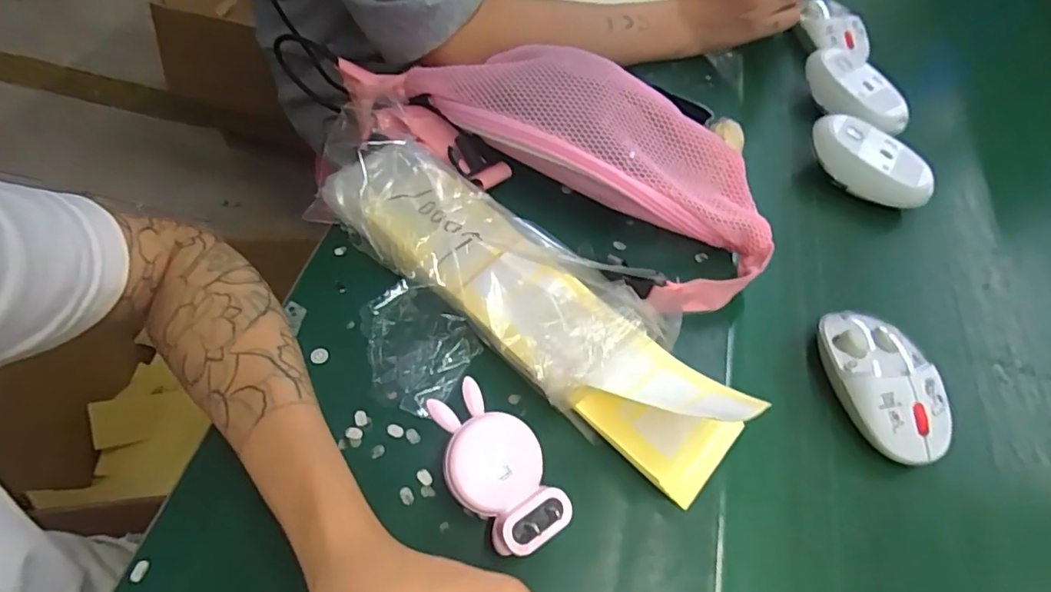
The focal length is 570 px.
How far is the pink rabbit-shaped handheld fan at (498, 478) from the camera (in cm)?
30.9
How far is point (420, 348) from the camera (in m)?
0.313
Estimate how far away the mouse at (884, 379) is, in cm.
36.8
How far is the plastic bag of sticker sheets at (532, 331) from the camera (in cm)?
36.0
